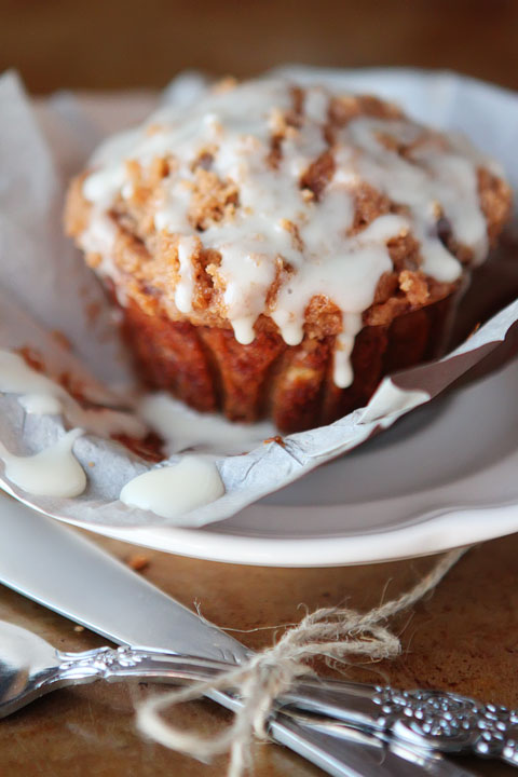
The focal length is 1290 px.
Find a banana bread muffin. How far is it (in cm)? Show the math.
Location: (283, 244)
Opposite edges: (89, 257), (500, 228)
Size in the image = sqrt((500 - 89)**2 + (257 - 228)**2) = 412 px
Physical size ~ 7.5 cm
Distance = focal length * physical size / size in the image = 1290 * 7.5 / 412 = 23.5 cm
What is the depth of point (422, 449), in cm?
22.7
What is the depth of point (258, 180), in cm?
22.9
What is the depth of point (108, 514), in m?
0.20
